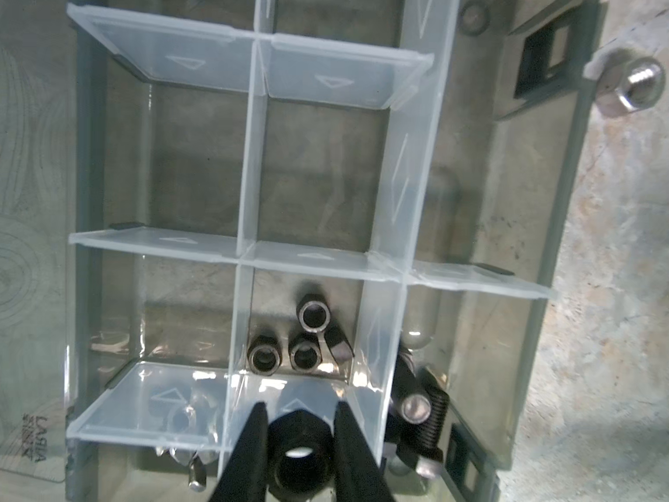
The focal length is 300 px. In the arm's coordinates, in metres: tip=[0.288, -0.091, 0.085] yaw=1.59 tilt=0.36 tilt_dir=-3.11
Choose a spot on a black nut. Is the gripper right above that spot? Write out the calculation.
Black nut: at (297, 471)
Going straight down, the gripper lands at: (294, 416)
Gap right in the image ≈ 0.001 m
Gap up in the image ≈ -0.008 m
Image right, in the arm's axes = (cos(yaw), sin(yaw)) = (cos(1.59), sin(1.59)) = (-0.019, 1.000)
Image up, in the arm's axes = (-sin(yaw), cos(yaw)) = (-1.000, -0.019)
Move = gap right * image right + gap up * image up = 0.001 * (-0.019, 1.000) + (-0.008) * (-1.000, -0.019) = (0.008, 0.001) m
Target = tip + move = (0.288, -0.091) + (0.008, 0.001) = (0.296, -0.090) m
Length of the move = sqrt(0.008^2 + 0.001^2) = 0.008 m
Lined up (within 0.02 m)? 0.008 < 0.02, so yes
